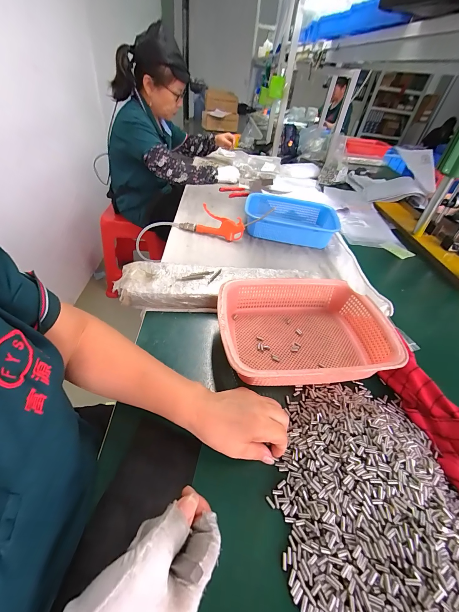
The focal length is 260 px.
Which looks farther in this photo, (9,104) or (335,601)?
(9,104)

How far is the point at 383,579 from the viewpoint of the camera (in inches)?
10.04

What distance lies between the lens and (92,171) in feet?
4.053

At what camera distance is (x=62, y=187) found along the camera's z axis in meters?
1.295

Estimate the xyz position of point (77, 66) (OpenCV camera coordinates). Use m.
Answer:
(-0.580, -0.911, 0.971)

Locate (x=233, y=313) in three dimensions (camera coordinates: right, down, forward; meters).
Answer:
(0.009, 0.015, 0.530)

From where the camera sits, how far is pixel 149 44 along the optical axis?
850mm

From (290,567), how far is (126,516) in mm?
184

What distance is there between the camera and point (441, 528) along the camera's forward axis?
28.3 centimetres

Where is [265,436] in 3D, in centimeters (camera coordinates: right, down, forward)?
(4.2, 15.5, 30.4)

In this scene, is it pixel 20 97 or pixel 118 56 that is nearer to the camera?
pixel 118 56

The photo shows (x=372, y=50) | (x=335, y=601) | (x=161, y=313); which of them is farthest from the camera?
(x=372, y=50)

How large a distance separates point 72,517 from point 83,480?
29 mm

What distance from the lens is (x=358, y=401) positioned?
406 mm

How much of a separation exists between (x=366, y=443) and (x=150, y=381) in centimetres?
29.9

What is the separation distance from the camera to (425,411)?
1.298ft

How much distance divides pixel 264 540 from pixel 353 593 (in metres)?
0.091

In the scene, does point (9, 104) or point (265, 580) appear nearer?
point (265, 580)

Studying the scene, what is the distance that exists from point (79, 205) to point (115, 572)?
1.527 meters

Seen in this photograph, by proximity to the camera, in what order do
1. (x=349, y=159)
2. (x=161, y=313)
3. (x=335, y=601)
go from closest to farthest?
(x=335, y=601)
(x=161, y=313)
(x=349, y=159)

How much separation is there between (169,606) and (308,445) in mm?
225

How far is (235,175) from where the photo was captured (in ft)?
3.578

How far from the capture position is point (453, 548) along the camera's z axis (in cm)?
26.9
